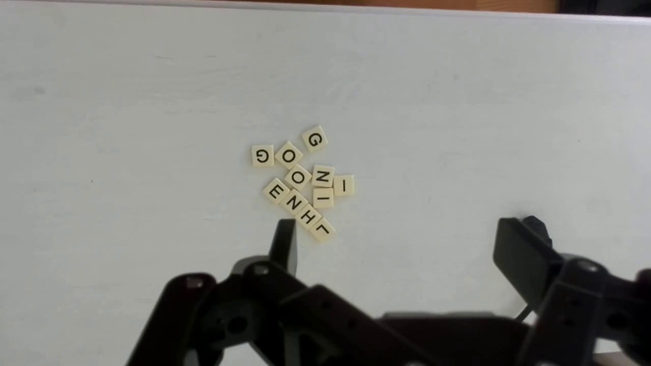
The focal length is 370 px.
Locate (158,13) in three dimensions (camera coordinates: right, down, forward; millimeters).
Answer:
(-133, -135, 293)

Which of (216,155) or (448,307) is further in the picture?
(448,307)

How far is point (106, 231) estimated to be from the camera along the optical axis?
32.8 cm

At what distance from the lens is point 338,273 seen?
1.198ft

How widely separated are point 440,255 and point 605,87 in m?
0.22

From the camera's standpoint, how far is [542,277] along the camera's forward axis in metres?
0.13

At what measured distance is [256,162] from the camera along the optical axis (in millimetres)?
327

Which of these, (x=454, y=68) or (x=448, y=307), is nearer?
(x=454, y=68)

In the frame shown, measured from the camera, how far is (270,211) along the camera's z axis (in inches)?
13.46

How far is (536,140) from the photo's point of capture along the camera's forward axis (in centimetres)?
35.6

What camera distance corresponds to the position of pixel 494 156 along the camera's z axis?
355mm

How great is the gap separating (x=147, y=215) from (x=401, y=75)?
0.25 metres

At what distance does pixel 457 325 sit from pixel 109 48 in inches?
12.59

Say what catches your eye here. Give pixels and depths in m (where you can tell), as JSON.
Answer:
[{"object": "black moulded cable plug", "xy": [537, 227]}, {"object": "smooth white tabletop", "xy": [127, 127], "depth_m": 0.309}]

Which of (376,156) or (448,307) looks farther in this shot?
(448,307)

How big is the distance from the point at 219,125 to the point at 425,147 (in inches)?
7.28

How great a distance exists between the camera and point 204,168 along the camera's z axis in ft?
1.07

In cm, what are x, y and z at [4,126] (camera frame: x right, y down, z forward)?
(-25.7, -4.7, 29.7)
